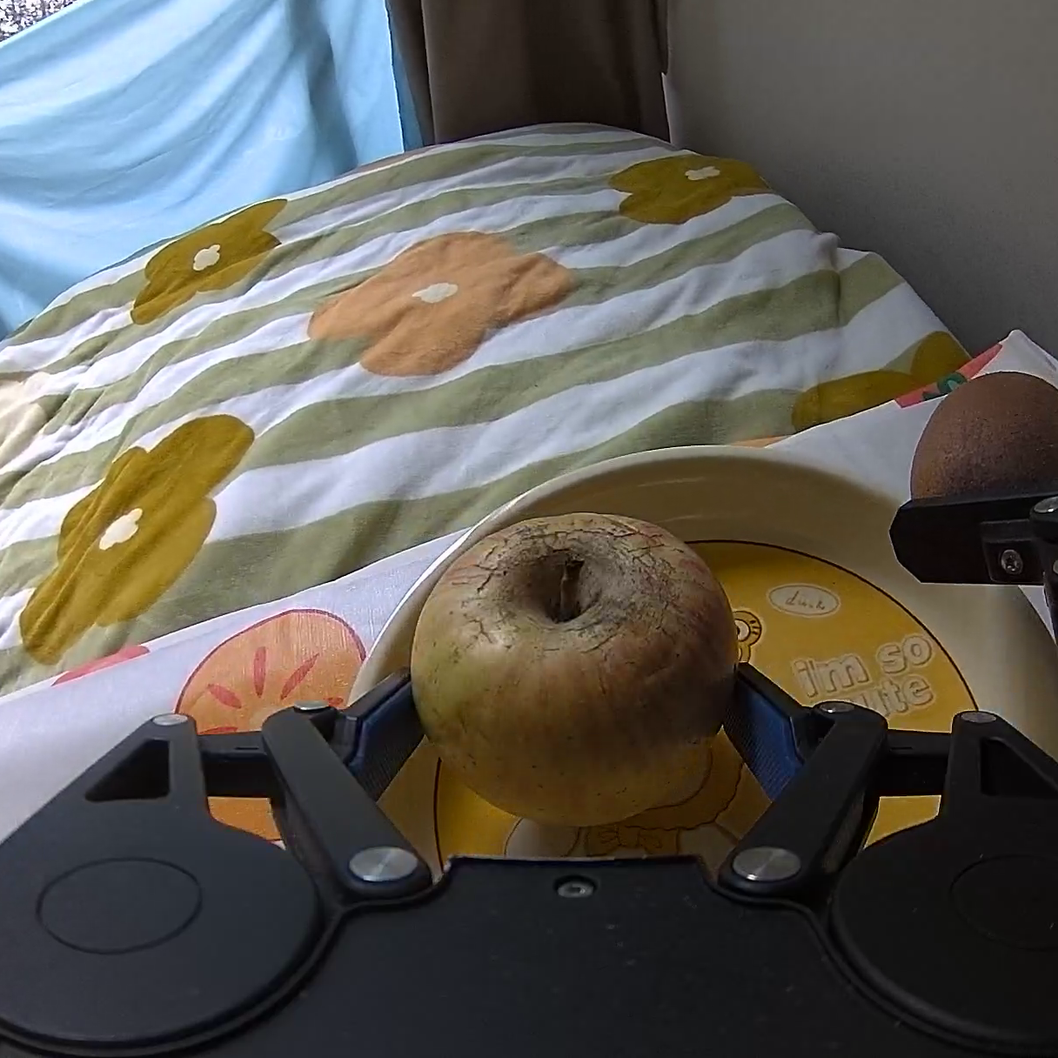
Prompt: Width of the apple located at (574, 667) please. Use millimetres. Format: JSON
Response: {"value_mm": 64}

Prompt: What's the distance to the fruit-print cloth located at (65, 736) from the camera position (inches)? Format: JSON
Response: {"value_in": 7.4}

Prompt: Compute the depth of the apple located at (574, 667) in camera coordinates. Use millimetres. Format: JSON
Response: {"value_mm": 111}

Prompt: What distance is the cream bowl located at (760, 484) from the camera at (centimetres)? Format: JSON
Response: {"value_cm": 19.9}

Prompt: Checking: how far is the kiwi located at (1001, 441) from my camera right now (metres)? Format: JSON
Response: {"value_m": 0.117}

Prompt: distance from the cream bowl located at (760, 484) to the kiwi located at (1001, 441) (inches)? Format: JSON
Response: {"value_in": 3.5}

